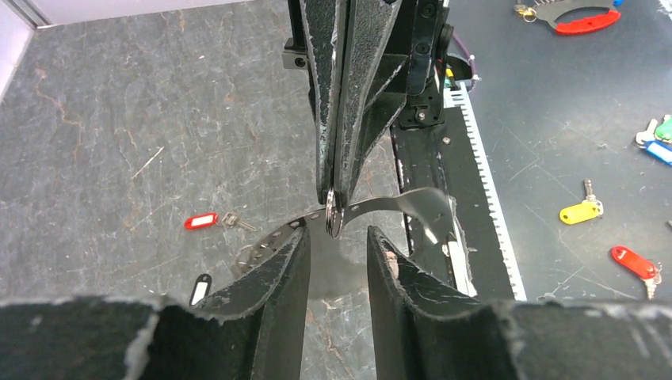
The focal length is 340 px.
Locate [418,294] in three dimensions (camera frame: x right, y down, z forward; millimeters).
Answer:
(18, 24, 79)

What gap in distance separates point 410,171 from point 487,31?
325mm

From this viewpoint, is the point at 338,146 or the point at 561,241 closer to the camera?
the point at 338,146

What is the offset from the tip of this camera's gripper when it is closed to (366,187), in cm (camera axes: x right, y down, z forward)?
(3.8, -2.4, 34.8)

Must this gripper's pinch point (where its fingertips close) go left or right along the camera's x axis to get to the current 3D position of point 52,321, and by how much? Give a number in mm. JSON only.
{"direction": "left", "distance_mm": 26}

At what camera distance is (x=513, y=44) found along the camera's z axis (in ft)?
1.941

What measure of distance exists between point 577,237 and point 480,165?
15.2 cm

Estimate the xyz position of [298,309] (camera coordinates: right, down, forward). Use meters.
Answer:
(-0.013, 0.036, 0.104)

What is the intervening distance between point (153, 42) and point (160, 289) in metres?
0.495

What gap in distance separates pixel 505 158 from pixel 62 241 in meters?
0.659

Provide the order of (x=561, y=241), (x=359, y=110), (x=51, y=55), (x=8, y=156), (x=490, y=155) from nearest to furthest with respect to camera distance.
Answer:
(x=359, y=110), (x=561, y=241), (x=490, y=155), (x=8, y=156), (x=51, y=55)

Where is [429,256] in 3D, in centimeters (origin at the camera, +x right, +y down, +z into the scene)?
(11.4, 8.5, 44.7)

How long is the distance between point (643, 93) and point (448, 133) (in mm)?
313

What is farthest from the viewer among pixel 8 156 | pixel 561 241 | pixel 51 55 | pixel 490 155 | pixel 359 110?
pixel 51 55

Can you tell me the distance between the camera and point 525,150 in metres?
0.500

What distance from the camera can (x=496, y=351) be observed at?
0.032m

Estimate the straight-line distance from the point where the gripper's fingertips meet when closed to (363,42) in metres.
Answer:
0.078

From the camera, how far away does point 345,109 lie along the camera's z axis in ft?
0.418

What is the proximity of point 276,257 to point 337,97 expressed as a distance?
0.063 metres

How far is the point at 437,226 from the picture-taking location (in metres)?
0.458

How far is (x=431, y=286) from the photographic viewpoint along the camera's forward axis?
3.32 inches

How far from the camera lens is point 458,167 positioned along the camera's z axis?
1.626ft

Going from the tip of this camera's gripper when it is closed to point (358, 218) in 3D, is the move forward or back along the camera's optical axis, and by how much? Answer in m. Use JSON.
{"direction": "forward", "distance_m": 0.327}

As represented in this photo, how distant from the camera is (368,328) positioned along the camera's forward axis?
41.5cm

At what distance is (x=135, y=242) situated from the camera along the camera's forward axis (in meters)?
0.487

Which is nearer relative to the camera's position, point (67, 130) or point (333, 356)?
point (333, 356)

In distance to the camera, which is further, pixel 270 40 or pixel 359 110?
pixel 270 40
